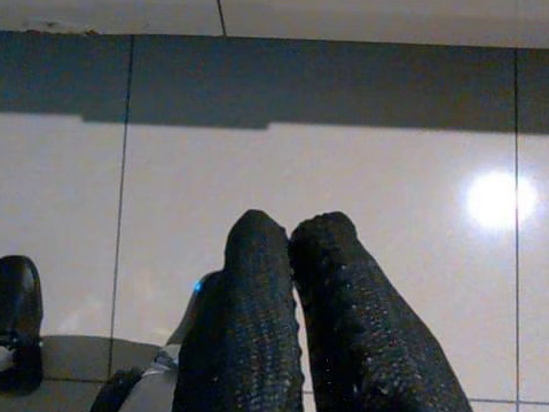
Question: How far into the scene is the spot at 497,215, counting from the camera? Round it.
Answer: About 66 centimetres from the camera.

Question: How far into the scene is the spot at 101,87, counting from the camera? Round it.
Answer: About 66 centimetres from the camera.

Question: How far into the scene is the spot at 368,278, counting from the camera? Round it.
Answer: About 7 centimetres from the camera.

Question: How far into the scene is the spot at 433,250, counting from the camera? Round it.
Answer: About 66 centimetres from the camera.

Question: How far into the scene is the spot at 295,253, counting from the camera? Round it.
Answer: About 9 centimetres from the camera.

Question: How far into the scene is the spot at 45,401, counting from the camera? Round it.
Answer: About 63 centimetres from the camera.

